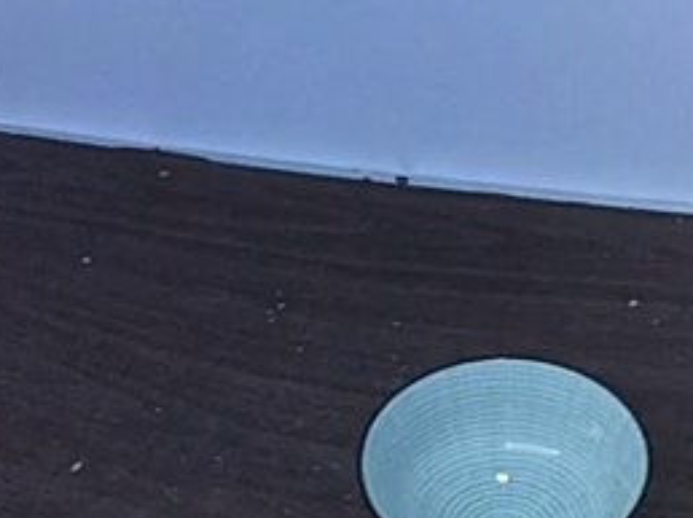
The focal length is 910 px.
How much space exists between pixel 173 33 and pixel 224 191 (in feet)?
0.429

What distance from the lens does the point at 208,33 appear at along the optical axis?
0.653 meters

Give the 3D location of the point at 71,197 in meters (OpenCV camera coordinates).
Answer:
(-0.203, -0.040, 0.652)

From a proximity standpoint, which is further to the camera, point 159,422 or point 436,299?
point 436,299

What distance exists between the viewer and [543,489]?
0.380m

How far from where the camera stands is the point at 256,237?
58.9cm

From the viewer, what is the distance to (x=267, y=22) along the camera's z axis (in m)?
0.630

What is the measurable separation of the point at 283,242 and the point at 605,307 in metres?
0.206

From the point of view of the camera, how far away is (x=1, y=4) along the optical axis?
71.3 cm

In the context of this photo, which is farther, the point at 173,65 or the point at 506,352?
the point at 173,65

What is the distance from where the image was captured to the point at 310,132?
0.670 m

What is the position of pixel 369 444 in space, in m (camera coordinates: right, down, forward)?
(0.008, 0.074, 0.360)

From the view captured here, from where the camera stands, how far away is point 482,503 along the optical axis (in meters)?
0.383

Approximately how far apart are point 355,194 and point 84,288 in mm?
193

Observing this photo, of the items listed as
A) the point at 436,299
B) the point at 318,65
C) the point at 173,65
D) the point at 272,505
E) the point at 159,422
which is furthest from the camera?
the point at 173,65

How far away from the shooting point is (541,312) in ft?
1.641

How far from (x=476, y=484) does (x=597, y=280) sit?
0.589 ft
